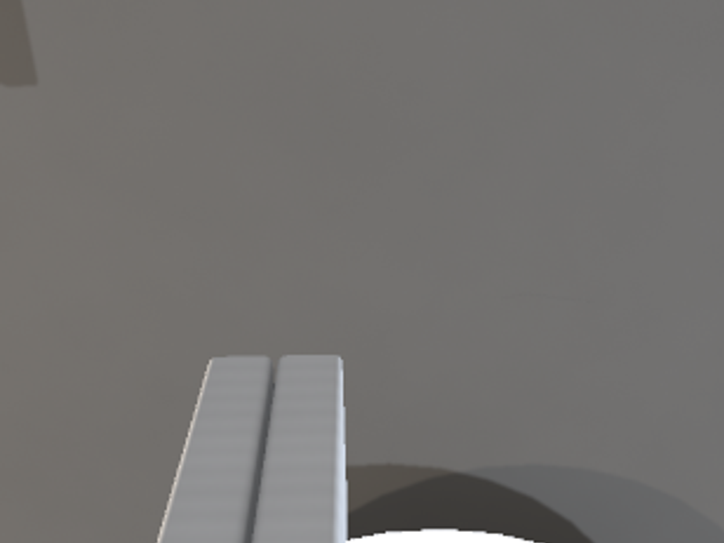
Would you say the spot at pixel (548, 480) or the spot at pixel (153, 123) is farther from the camera? Tell me briefly.
It would be the spot at pixel (548, 480).
From the camera, how far is the spot at pixel (537, 116)? Tell me briefly.
0.191 m from the camera.
Please report the distance between the lens and the spot at pixel (102, 374). Tell me briefly.
Depth: 0.219 m.
Say the depth of the spot at pixel (240, 349). Tell me briefly.
Looks like 0.216 m.
How much more distant than the spot at pixel (231, 231) is the spot at pixel (118, 515)? Tell me briefly.
0.038 m more distance.
